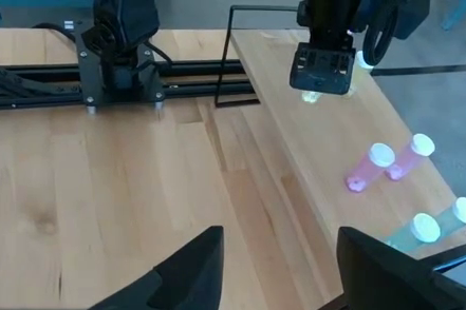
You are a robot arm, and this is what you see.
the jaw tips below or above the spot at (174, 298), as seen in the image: above
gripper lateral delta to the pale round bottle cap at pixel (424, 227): right: 6.1 inches
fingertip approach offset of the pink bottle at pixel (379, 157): 9.6 inches
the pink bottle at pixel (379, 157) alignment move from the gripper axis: right: 4.9 inches; down: 1.6 inches
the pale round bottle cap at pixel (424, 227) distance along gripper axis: 7.4 inches
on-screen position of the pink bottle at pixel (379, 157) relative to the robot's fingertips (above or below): above
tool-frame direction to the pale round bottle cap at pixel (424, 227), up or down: down
